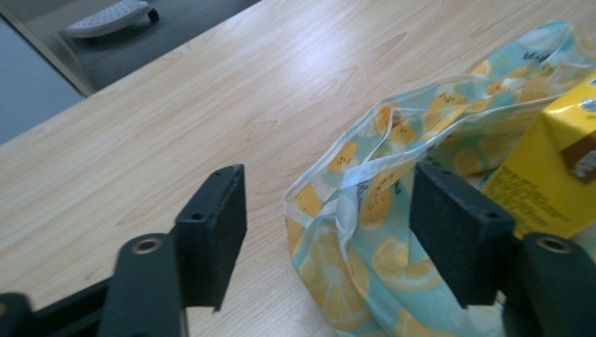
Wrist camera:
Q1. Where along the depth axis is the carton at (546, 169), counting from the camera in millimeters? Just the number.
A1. 125

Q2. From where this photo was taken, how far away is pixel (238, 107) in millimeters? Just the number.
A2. 294

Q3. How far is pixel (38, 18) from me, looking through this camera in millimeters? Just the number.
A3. 1006

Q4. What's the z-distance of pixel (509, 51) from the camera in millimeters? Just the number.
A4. 248

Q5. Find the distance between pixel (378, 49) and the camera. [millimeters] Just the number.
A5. 307

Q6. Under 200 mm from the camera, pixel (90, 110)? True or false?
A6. False

